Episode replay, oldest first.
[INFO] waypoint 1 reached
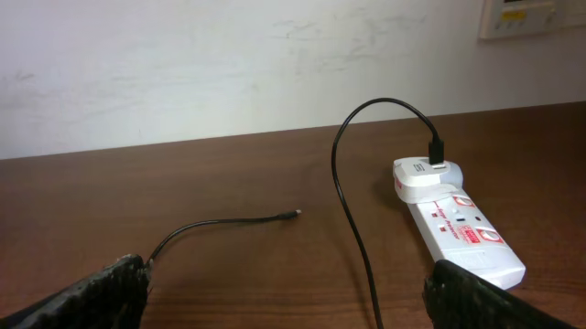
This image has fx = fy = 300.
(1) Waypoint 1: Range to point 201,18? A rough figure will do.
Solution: 53 centimeters.
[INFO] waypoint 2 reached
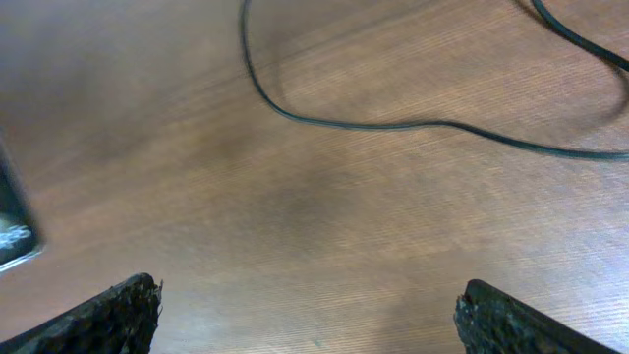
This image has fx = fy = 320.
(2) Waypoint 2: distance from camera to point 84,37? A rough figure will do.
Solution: 46 centimeters.
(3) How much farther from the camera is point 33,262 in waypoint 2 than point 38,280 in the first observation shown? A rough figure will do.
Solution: 8 centimeters.
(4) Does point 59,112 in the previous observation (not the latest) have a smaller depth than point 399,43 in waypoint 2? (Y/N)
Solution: N.
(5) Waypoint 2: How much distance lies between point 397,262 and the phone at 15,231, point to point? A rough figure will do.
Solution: 24 centimeters.
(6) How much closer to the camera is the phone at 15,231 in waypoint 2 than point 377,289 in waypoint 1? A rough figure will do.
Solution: 11 centimeters.
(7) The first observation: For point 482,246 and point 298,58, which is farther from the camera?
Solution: Point 298,58.
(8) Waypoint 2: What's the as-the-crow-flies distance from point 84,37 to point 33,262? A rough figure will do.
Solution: 32 centimeters.
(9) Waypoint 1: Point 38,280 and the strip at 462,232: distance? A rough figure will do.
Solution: 47 centimeters.
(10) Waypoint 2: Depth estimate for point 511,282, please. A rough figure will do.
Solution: 21 centimeters.
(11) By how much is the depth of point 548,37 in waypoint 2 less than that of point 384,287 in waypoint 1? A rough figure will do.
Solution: 6 centimeters.
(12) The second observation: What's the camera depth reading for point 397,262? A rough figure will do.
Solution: 24 centimeters.
